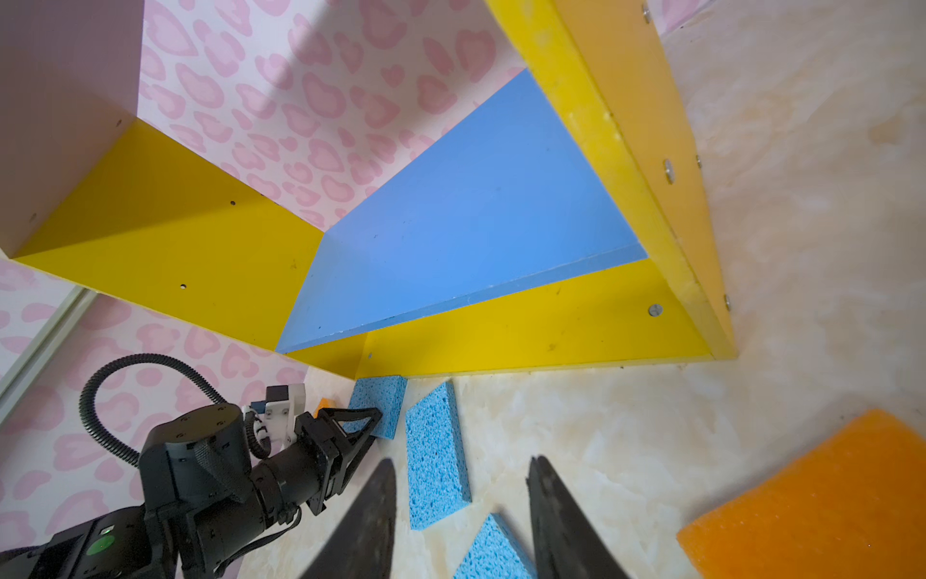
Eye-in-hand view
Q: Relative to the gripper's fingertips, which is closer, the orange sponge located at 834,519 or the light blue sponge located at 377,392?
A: The orange sponge
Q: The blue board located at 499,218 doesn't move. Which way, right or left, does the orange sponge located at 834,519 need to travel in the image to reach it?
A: Left
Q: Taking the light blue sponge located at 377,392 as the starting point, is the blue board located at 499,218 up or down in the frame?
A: Up
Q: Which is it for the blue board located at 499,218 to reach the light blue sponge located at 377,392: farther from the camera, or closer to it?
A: Farther
